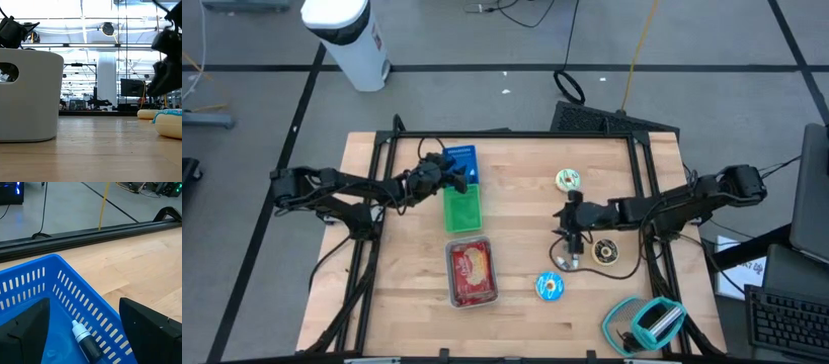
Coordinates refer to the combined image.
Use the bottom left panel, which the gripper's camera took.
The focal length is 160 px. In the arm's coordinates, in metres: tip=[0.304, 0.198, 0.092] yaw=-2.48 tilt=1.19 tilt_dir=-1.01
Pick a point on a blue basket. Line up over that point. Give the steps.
Blue basket: pixel (31, 290)
Spot straight below the gripper: (56, 357)
Error right in the image ≈ -0.039 m
Error up in the image ≈ 0.071 m
Image right, in the arm's axes = (cos(yaw), sin(yaw)) = (cos(-2.48), sin(-2.48)) = (-0.789, -0.614)
Image up, in the arm's axes = (-sin(yaw), cos(yaw)) = (0.614, -0.789)
Move = error right × image right + error up × image up = -0.039 × (-0.789, -0.614) + 0.071 × (0.614, -0.789) = (0.074, -0.032) m
Goal = tip + move = (0.304, 0.198) + (0.074, -0.032) = (0.378, 0.166) m
Length of the move = √(0.074² + (-0.032)²) = 0.081 m
Lined up already (within 0.02 m)? 0.081 ≥ 0.02, so no
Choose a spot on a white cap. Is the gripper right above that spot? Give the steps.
White cap: pixel (83, 336)
Spot straight below the gripper: (56, 357)
Error right in the image ≈ 0.024 m
Error up in the image ≈ 0.018 m
Image right, in the arm's axes = (cos(yaw), sin(yaw)) = (cos(-2.48), sin(-2.48)) = (-0.789, -0.614)
Image up, in the arm's axes = (-sin(yaw), cos(yaw)) = (0.614, -0.789)
Move = error right × image right + error up × image up = 0.024 × (-0.789, -0.614) + 0.018 × (0.614, -0.789) = (-0.008, -0.029) m
Goal = tip + move = (0.304, 0.198) + (-0.008, -0.029) = (0.296, 0.169) m
Length of the move = √((-0.008)² + (-0.029)²) = 0.030 m
Lined up (within 0.02 m)? 0.030 ≥ 0.02, so no
